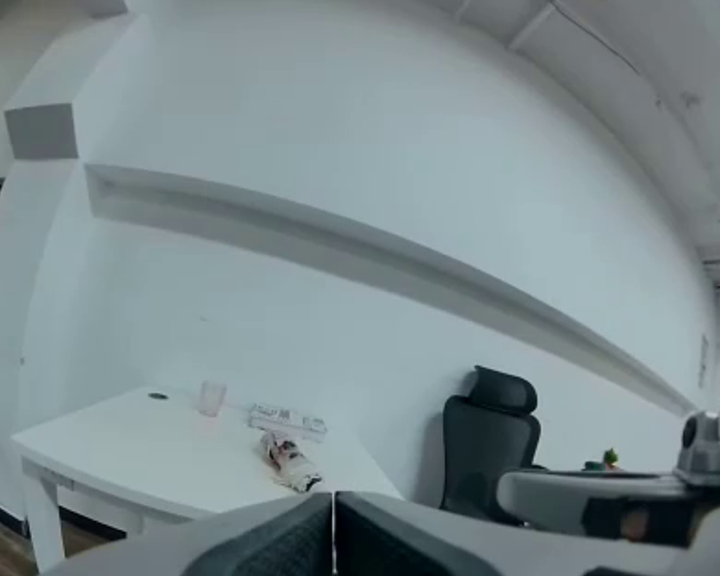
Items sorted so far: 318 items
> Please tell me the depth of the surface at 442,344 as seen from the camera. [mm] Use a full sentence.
The distance from the camera to the surface at 442,344 is 1110 mm.
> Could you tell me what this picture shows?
A wide-angle view of a plain white room with a white desk holding a few small items, a black office chair against the wall, and part of a gripper in the foreground.
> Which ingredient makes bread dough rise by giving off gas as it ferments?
Yeast
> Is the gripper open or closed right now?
The gripper looks closed, with its fingers nearly touching.
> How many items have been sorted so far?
318 items
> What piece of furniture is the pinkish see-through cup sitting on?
The white desk
